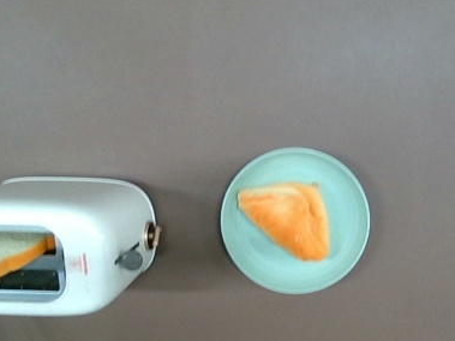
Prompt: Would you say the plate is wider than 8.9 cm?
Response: yes

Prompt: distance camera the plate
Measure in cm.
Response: 64.9 cm

